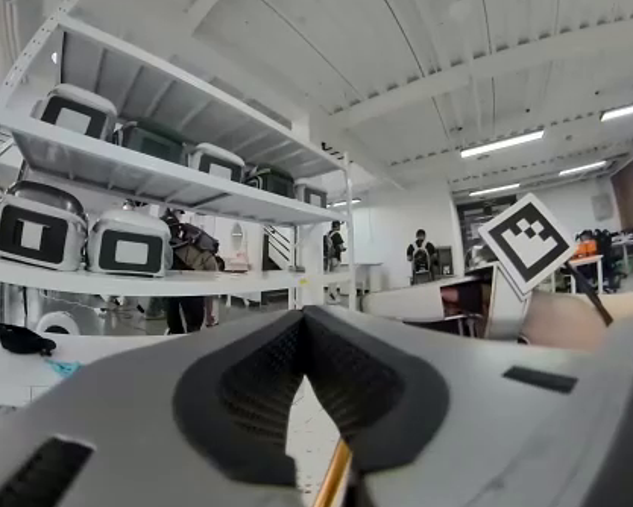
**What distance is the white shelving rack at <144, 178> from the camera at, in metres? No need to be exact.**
0.77 m

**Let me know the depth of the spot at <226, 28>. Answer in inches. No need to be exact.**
44 in

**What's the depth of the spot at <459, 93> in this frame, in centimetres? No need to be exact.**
194 cm

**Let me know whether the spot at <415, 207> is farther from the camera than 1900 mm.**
yes

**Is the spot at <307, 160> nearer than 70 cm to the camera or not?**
no

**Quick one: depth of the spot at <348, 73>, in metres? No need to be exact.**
1.75 m

